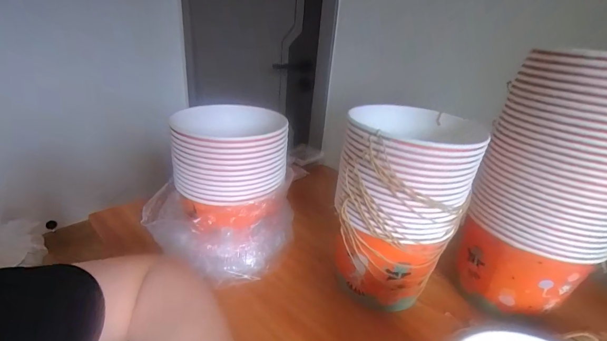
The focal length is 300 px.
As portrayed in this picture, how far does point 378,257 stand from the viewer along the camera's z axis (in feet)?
1.26

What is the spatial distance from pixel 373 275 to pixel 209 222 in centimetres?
22.4

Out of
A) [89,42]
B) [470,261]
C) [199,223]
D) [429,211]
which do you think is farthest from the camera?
[89,42]

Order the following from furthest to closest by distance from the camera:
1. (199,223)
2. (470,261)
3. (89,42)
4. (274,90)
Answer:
(274,90) > (89,42) > (470,261) > (199,223)

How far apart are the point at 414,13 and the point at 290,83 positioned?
1.632 ft

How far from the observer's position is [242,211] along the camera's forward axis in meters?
0.39

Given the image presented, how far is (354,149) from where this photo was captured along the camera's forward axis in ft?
1.16

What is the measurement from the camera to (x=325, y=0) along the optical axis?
29.36 inches

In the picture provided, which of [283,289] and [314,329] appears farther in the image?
[283,289]

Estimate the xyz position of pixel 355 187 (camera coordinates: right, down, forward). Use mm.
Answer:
(63, 20, 363)

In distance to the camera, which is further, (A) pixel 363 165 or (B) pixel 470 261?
(B) pixel 470 261

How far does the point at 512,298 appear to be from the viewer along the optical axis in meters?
0.40

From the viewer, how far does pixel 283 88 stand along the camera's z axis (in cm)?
81.3

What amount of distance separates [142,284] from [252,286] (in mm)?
150

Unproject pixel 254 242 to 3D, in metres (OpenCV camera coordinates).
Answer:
(-0.069, 0.101, 0.422)

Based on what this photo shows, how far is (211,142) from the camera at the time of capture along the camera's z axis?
0.37 metres

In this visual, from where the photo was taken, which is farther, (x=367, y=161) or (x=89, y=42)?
(x=89, y=42)

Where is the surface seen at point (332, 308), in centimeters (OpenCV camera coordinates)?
(4.2, 19.8, 43.5)

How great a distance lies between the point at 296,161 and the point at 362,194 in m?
0.45

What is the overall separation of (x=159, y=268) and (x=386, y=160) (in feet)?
0.95

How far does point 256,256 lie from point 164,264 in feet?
0.40

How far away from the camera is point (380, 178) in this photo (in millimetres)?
335

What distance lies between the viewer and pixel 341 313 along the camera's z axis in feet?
1.41
